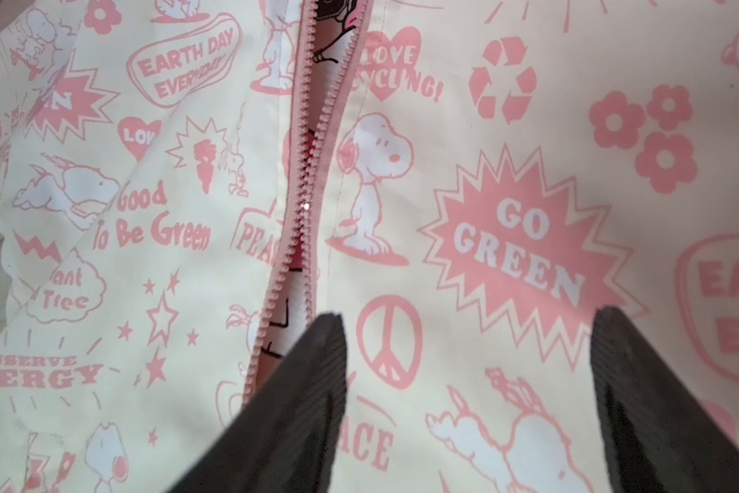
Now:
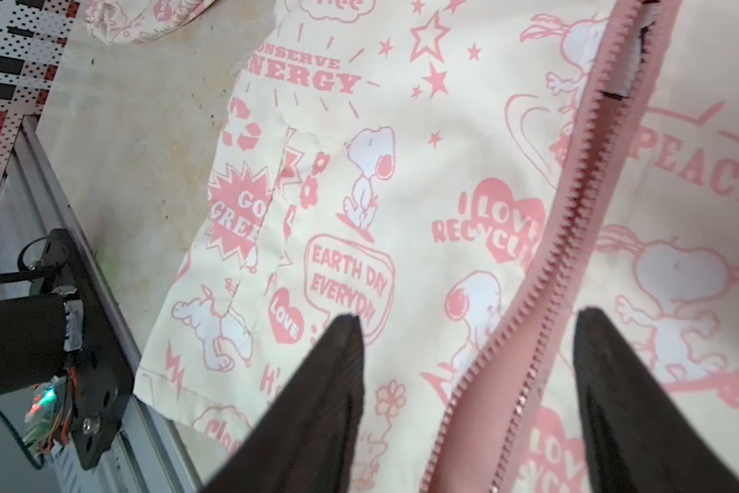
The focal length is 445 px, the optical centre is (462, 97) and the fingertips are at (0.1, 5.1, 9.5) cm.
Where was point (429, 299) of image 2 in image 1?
out of view
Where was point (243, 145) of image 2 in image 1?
out of view
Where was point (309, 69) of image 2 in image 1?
[43, 371]
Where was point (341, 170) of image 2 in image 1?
[80, 476]
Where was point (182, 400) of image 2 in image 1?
out of view
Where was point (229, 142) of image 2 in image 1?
out of view
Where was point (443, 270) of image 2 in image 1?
out of view
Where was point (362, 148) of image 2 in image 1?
[95, 450]
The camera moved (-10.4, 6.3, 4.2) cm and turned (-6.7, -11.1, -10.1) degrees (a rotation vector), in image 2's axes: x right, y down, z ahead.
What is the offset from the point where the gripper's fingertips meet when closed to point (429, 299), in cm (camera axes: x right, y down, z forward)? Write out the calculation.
Same point in image 1: out of view, so can't triangulate
Estimated depth ≈ 18.4 cm
Right of the camera ≈ -1.3 cm
Down from the camera ≈ 7.8 cm
From the fingertips = (right, down, depth) - fingertips = (-1.3, 7.8, 18.4) - (0.1, 5.1, 9.5) = (-1.4, 2.7, 8.9) cm
Would closing now pinch that exact spot? no
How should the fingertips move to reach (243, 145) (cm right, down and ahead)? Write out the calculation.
Same point in image 1: out of view, so can't triangulate
Estimated depth ≈ 25.2 cm
Right of the camera = (x - centre x) × depth / focal length = (243 - 462) × 25.2 / 445 = -12.4 cm
Down from the camera = (y - centre y) × depth / focal length = (145 - 97) × 25.2 / 445 = 2.7 cm
From the fingertips = (right, down, depth) - fingertips = (-12.4, 2.7, 25.2) - (0.1, 5.1, 9.5) = (-12.5, -2.4, 15.7) cm
Would closing now pinch that exact spot? no
